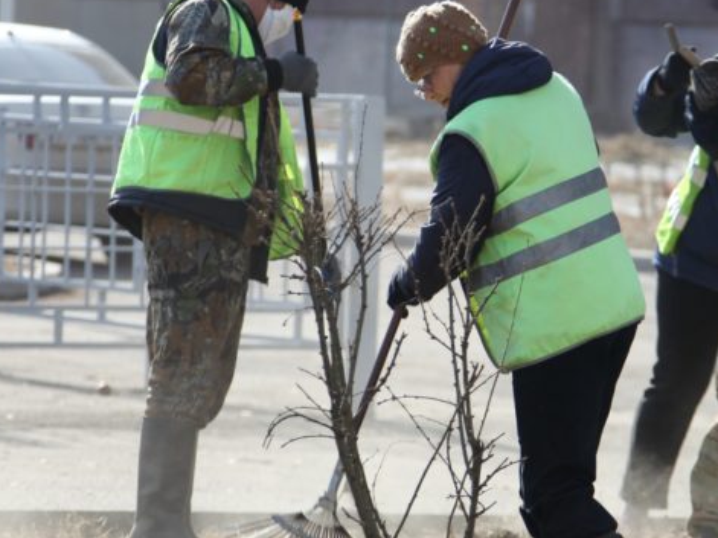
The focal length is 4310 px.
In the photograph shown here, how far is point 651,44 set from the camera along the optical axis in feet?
199

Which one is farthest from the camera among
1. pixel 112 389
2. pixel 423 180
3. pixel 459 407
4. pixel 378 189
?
pixel 423 180

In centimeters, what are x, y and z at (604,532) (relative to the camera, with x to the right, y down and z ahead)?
(59, 63, 1035)

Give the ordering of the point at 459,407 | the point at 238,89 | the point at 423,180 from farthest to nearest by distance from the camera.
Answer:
the point at 423,180, the point at 238,89, the point at 459,407

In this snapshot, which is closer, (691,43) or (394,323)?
(394,323)

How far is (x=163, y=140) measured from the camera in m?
13.0

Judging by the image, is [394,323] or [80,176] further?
[80,176]

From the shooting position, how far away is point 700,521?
540 inches

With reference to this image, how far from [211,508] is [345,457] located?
564 cm

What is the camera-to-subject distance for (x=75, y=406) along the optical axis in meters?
19.5

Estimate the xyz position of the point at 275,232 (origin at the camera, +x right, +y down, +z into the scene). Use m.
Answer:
(-0.20, -0.09, 10.41)

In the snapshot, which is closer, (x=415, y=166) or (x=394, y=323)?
(x=394, y=323)

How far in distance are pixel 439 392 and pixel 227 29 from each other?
8650mm

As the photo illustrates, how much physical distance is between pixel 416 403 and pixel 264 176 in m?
7.03

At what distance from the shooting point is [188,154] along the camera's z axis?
13.0 metres

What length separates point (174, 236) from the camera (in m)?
13.0

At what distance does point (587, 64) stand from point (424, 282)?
53.4 meters

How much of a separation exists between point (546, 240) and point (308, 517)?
9.03ft

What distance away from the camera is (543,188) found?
1036 centimetres

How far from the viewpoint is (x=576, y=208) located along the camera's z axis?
34.2 feet

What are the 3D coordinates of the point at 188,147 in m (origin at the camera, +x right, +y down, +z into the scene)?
(-0.51, -0.37, 13.00)

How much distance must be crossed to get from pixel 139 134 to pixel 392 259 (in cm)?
1777

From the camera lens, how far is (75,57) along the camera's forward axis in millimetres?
30781
